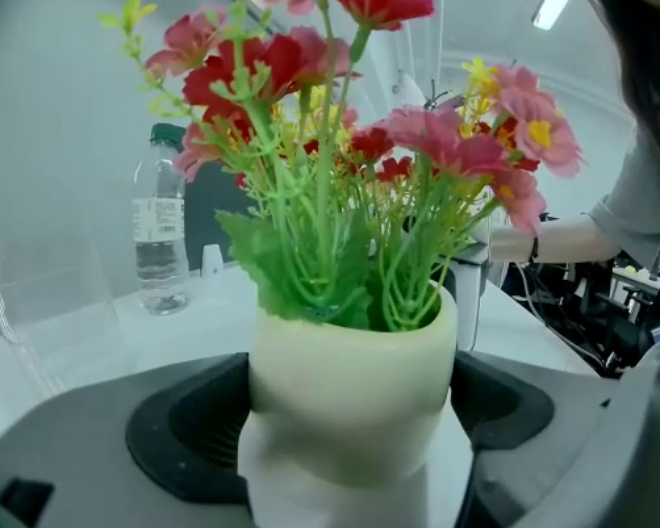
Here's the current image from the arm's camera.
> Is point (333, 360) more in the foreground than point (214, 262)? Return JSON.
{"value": true}
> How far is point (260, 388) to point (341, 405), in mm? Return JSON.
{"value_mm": 39}
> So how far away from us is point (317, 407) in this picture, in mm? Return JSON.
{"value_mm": 67}
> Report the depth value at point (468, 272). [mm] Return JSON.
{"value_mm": 137}
